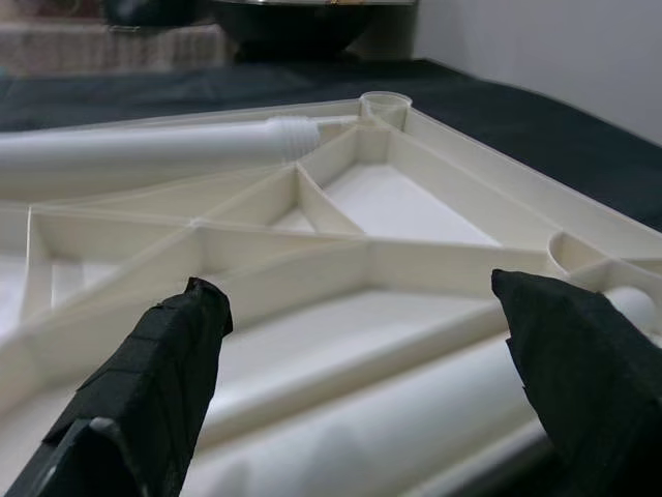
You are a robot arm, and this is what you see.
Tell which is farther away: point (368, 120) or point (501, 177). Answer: point (368, 120)
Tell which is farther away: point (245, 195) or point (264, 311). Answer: point (245, 195)
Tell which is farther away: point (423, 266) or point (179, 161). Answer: point (179, 161)
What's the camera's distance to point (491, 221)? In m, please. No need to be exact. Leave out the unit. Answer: 0.29
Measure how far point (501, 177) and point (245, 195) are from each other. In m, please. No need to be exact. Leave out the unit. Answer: 0.20
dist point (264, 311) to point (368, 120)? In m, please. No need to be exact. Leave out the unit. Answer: 0.26
